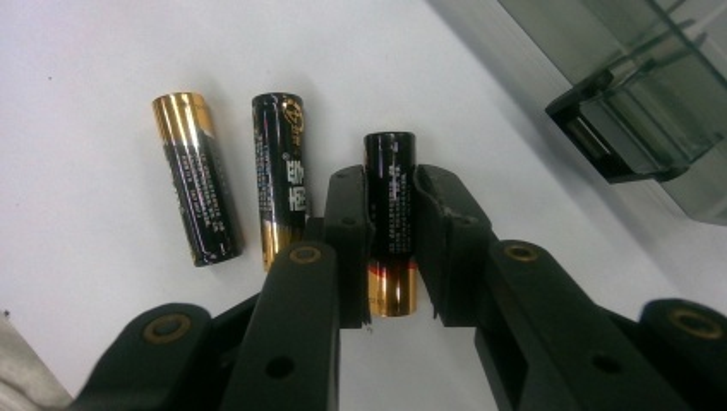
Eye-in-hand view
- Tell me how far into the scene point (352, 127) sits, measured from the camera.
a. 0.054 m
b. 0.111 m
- b
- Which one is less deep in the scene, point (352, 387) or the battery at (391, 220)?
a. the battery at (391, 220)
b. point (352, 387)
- a
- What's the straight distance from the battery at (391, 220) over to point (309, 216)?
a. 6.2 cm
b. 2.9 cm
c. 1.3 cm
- b
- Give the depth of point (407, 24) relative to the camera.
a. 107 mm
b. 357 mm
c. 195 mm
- a
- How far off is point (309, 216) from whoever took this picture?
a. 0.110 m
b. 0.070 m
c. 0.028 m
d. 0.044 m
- a
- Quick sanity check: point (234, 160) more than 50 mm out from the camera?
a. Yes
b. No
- a
